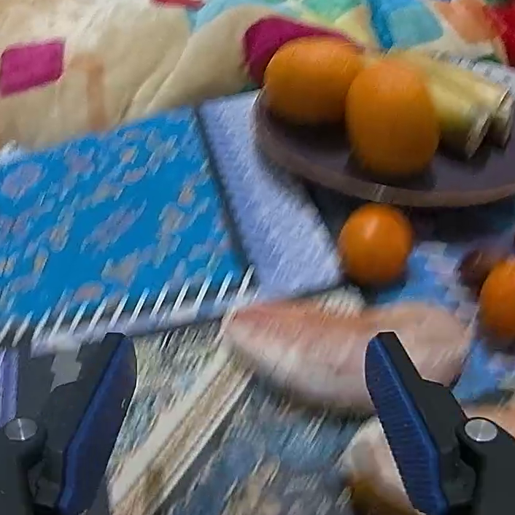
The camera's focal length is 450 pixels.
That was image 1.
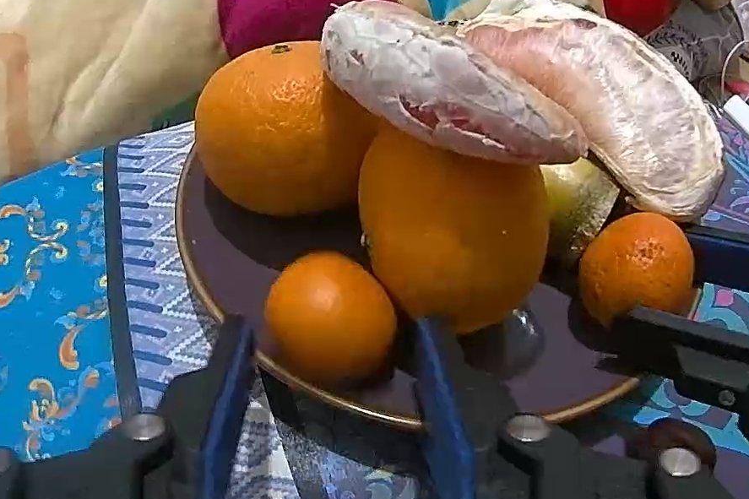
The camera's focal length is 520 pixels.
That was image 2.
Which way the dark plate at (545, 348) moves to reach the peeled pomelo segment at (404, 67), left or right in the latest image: left.
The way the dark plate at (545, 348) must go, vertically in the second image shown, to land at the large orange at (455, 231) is up.
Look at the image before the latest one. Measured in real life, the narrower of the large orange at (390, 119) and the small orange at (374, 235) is the small orange.
